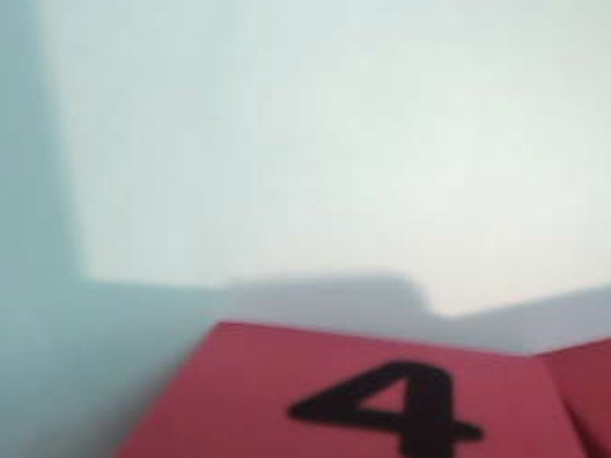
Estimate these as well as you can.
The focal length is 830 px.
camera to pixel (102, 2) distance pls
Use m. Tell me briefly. Somewhere near 0.118m.
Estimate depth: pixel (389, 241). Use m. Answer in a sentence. That's 0.126m.
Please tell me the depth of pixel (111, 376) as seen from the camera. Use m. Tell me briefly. Estimated at 0.129m.
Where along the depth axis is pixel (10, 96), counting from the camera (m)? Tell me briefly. Somewhere near 0.120m.
